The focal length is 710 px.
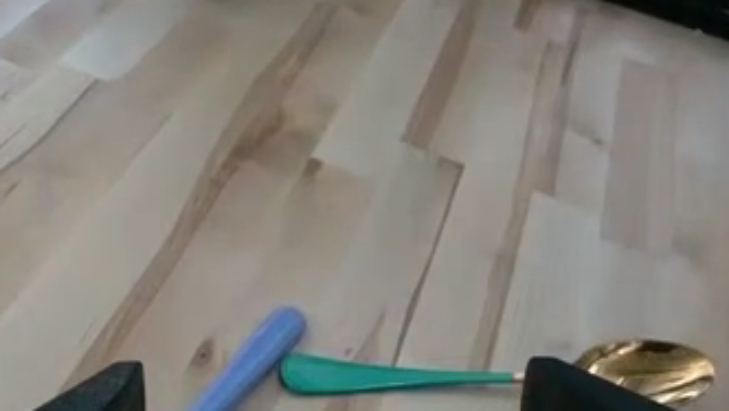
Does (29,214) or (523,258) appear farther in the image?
(523,258)

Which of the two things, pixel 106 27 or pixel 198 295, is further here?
pixel 106 27

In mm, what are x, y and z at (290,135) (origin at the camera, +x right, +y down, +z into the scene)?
(-47, -43, 442)

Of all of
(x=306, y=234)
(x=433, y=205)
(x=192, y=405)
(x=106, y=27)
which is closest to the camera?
(x=192, y=405)

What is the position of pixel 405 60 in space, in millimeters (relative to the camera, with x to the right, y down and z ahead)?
(27, -103, 527)

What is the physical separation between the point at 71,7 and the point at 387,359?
1.099 ft

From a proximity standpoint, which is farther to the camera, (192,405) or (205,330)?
(205,330)

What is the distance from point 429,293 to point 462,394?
0.060 m

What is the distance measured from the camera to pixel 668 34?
0.638m

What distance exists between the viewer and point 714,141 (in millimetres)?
539

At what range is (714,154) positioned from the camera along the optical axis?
52.8cm

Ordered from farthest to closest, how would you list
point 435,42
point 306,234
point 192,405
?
point 435,42 → point 306,234 → point 192,405

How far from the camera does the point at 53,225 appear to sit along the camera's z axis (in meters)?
0.351

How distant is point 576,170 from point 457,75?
0.358 feet

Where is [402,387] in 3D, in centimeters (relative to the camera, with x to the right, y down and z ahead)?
(1.7, 8.5, 33.2)

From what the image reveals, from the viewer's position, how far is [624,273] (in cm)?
42.2

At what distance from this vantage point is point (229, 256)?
36.4 centimetres

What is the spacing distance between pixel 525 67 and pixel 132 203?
0.319 m

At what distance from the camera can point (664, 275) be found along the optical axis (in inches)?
16.86

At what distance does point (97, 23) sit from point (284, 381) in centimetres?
30.1

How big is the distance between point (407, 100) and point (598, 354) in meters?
0.216

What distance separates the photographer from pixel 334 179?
42.4cm

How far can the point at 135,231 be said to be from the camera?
0.360 m
